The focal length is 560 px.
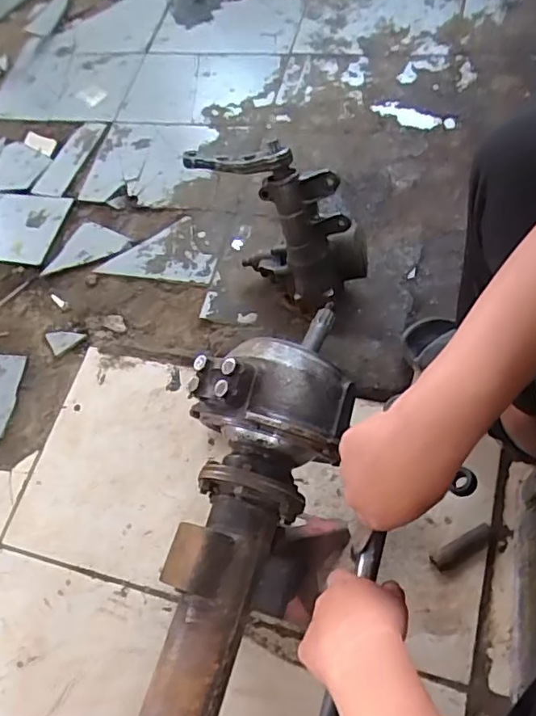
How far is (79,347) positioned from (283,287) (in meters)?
0.429

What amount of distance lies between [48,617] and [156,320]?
22.12 inches

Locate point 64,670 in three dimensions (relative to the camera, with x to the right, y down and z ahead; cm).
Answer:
(-31.8, 48.8, 86.8)

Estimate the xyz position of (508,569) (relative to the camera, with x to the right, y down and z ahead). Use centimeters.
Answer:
(35.5, 31.1, 80.1)

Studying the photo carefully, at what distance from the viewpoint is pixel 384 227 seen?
1074 millimetres

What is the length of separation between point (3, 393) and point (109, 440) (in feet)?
0.813

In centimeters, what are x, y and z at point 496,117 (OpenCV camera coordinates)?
(44.5, -46.7, 109.3)

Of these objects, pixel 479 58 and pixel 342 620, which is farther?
pixel 479 58

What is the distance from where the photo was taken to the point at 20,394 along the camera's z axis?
110.4 centimetres

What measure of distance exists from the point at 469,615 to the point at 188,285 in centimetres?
77.6

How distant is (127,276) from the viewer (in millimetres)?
1193

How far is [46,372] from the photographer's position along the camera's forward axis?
3.656 ft

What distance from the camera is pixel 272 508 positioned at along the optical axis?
60.8cm

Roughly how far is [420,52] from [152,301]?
2.384 feet

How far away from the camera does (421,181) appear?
1081mm

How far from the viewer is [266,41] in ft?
4.277

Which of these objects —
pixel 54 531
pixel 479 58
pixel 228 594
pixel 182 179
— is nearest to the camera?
pixel 228 594

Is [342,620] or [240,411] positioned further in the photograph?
[240,411]

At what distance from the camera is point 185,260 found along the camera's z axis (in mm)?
1168

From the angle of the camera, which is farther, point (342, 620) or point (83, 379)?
point (83, 379)

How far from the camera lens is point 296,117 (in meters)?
1.221

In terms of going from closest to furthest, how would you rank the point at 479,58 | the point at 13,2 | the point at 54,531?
the point at 54,531
the point at 479,58
the point at 13,2

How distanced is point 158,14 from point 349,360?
1.030 meters
